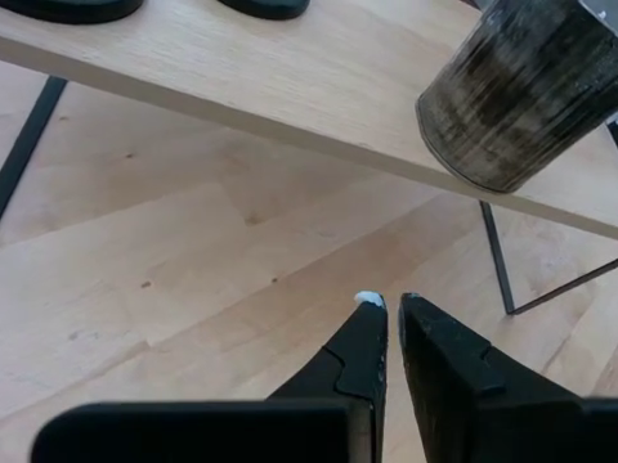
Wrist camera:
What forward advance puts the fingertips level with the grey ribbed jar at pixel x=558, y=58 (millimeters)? 82 mm
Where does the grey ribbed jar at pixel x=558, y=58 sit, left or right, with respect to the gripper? right
